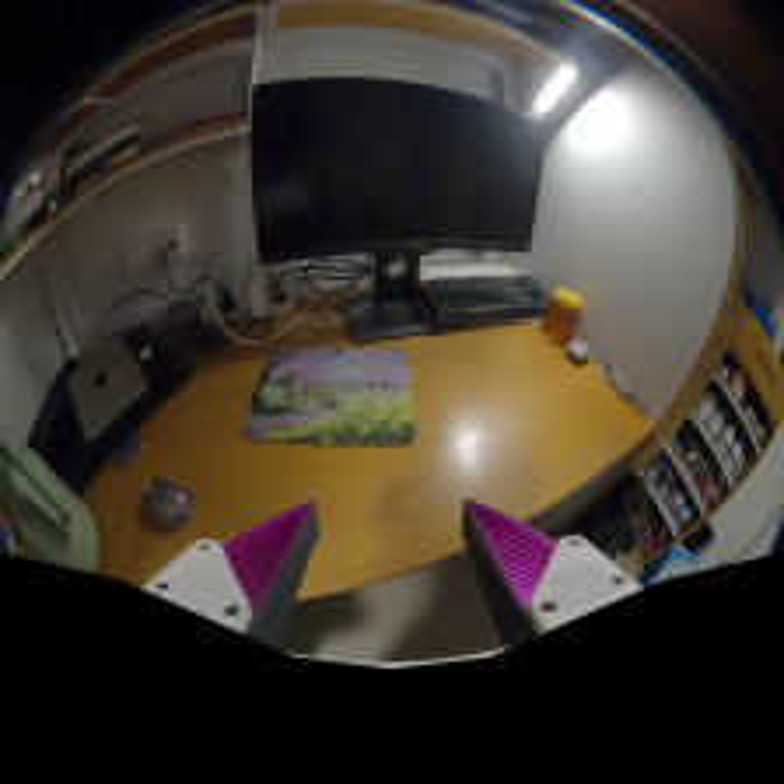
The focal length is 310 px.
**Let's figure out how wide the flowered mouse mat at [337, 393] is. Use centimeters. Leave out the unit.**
26

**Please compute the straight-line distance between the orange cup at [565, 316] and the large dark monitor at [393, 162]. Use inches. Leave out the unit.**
19

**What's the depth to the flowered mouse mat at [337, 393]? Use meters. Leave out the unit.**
0.49

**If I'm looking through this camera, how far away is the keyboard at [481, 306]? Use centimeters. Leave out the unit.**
64

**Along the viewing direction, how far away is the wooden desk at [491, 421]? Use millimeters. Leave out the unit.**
477

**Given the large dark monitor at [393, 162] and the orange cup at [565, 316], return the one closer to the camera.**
large dark monitor

